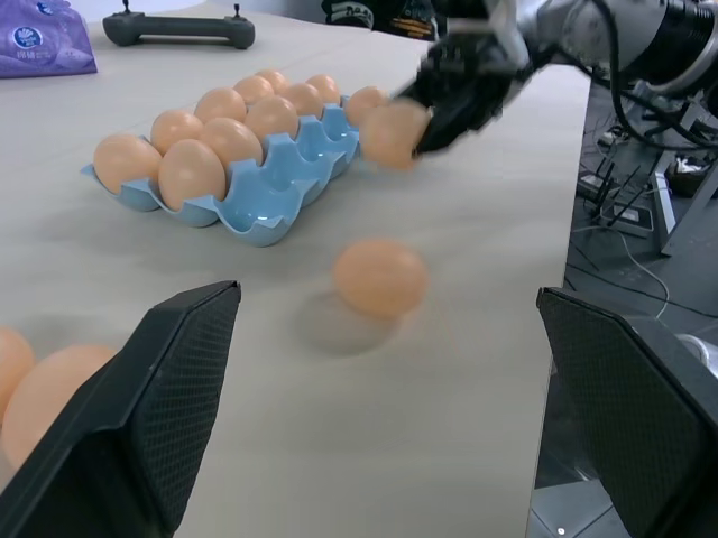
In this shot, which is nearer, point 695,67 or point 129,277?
point 129,277

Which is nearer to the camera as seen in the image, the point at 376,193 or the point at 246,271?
the point at 246,271

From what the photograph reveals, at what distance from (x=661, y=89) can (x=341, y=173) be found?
0.248 m

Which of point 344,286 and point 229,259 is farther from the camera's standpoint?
point 229,259

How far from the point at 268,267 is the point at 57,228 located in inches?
5.46

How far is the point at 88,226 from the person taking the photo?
10.90 inches

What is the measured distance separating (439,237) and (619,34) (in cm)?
18.9

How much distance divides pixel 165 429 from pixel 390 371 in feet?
0.479

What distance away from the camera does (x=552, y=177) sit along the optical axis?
38.2 centimetres

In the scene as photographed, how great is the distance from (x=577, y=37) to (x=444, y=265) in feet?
0.635

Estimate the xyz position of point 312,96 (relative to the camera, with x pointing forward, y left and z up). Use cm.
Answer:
(36.2, 3.6, 14.3)

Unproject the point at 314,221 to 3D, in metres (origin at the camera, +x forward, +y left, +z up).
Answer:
(0.298, 0.028, 0.033)

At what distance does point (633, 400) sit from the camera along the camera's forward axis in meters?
0.069

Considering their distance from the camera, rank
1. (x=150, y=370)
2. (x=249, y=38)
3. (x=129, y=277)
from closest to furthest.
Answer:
(x=150, y=370), (x=129, y=277), (x=249, y=38)

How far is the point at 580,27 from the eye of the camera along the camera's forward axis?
0.301 meters

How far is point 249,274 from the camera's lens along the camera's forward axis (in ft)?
0.825

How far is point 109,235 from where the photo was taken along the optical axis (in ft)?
0.889

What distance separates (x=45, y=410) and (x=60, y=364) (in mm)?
19

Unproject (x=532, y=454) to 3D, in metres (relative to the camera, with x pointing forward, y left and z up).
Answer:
(0.174, -0.070, -0.074)

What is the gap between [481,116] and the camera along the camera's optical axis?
1.005 ft

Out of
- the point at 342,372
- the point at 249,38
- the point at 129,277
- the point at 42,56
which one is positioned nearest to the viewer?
the point at 342,372

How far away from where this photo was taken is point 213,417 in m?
0.087

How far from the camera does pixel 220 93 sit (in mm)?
339
